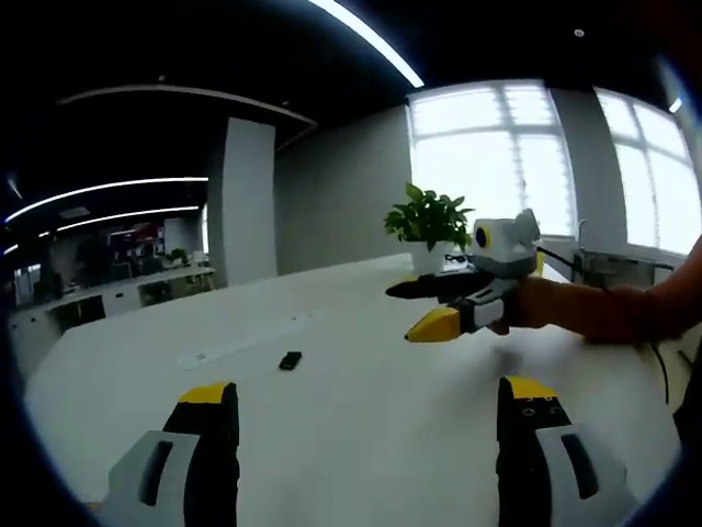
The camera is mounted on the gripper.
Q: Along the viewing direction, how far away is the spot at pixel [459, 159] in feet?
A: 6.8 feet
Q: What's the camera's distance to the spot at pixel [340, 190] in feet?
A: 9.3 feet
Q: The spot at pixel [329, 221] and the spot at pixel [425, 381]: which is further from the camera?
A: The spot at pixel [329, 221]
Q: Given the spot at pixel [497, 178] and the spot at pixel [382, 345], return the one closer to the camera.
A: The spot at pixel [382, 345]
